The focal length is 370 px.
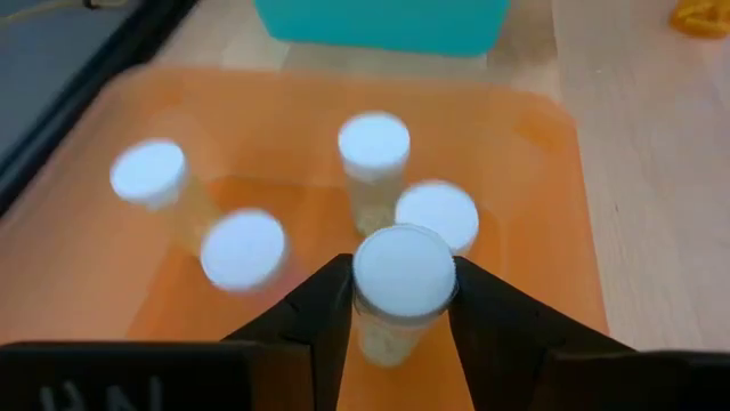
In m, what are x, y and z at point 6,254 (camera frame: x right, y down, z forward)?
(-0.112, 0.014, 0.113)

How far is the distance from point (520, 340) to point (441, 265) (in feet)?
0.101

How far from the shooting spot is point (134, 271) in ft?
0.522

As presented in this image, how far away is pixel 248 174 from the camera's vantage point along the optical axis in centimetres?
20.3

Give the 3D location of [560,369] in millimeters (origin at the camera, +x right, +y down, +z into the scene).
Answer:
(27, 23, 52)

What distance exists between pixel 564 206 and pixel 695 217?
10.8cm

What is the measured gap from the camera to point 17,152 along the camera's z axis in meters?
0.194

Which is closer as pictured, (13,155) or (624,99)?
(13,155)

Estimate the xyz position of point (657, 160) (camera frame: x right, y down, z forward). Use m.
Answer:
(0.159, -0.027, 0.201)

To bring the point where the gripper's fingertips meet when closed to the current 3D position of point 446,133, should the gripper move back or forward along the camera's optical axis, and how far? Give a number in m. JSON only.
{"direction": "forward", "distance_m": 0.046}

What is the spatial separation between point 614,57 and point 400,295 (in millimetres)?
257

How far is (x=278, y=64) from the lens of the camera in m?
0.258

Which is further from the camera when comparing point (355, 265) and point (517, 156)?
point (517, 156)

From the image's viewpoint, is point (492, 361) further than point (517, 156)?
No

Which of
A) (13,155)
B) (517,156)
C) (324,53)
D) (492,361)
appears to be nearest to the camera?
(492,361)

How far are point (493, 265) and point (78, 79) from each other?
263mm

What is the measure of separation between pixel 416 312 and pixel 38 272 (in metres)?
0.124

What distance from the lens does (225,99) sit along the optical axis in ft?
0.534

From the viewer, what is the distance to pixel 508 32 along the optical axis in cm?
26.8

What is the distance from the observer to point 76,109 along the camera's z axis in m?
0.216

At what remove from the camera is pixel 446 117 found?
0.489 ft

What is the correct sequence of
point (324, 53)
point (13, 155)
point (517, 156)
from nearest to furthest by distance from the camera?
1. point (517, 156)
2. point (13, 155)
3. point (324, 53)

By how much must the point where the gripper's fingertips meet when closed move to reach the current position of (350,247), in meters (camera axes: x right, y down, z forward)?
(-0.019, -0.001, 0.070)

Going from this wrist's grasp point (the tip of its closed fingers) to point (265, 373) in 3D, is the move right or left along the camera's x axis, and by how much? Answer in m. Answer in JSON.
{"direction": "left", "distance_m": 0.022}

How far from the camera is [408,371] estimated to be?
0.489ft

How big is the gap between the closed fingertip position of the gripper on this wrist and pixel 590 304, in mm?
57

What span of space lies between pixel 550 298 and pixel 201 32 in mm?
298
